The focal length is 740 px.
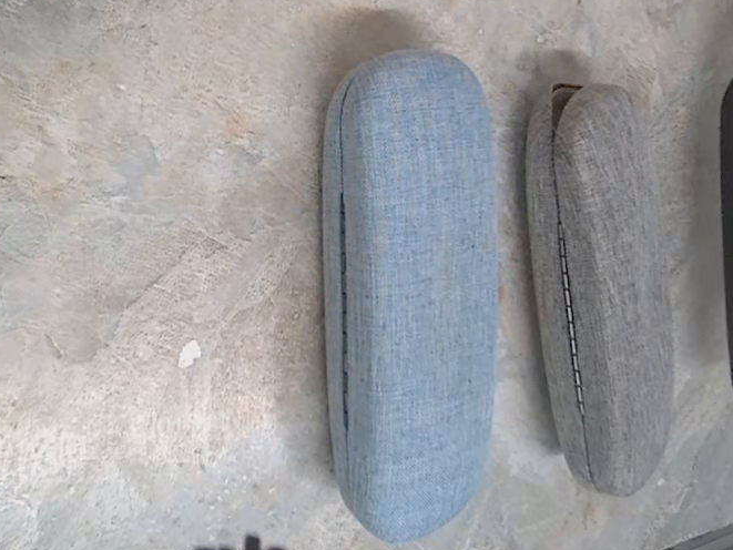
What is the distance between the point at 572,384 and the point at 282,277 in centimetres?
12.9

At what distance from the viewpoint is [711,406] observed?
0.427m

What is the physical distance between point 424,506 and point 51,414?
0.129 meters

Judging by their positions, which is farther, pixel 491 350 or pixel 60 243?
pixel 491 350

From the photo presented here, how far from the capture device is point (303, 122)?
0.835 feet

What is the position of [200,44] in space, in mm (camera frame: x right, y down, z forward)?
(-54, -69, 227)

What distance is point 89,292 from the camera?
22.3cm

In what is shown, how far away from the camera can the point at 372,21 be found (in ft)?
0.860

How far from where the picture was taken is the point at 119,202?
0.222m

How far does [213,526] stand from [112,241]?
0.101 meters

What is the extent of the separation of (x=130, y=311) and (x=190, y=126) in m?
0.058

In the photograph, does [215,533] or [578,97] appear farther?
[578,97]

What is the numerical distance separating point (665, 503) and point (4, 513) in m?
0.321

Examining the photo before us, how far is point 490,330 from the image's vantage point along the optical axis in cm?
27.9

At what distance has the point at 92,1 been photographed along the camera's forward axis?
0.204m

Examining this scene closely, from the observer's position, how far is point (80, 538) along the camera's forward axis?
237 millimetres

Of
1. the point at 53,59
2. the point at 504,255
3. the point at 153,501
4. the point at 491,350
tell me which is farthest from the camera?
the point at 504,255

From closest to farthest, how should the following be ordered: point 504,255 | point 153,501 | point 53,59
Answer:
point 53,59 → point 153,501 → point 504,255

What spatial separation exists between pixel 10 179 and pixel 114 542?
0.379 feet

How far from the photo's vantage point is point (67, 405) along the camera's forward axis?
0.741ft

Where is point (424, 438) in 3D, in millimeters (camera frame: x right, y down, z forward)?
(16, 49, 264)

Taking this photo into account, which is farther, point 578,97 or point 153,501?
point 578,97

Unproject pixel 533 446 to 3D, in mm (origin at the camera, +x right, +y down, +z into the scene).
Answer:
(68, 67, 354)
